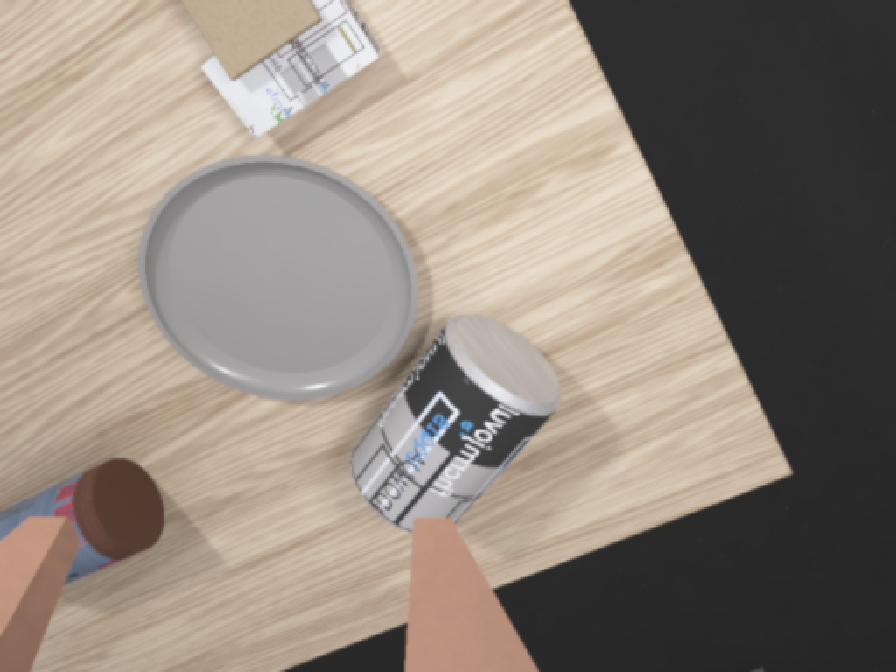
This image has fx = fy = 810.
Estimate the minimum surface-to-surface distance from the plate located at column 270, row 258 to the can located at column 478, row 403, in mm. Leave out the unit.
14
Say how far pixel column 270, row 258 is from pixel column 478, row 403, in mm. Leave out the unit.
139
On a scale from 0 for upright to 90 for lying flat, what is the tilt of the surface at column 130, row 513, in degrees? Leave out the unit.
0
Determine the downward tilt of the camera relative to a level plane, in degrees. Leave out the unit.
58
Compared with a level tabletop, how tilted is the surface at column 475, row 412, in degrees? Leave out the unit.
17
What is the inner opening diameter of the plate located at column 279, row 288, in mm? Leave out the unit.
143
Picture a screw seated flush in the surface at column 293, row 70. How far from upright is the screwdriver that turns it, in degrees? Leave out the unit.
0
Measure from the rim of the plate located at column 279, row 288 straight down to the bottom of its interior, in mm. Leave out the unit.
8
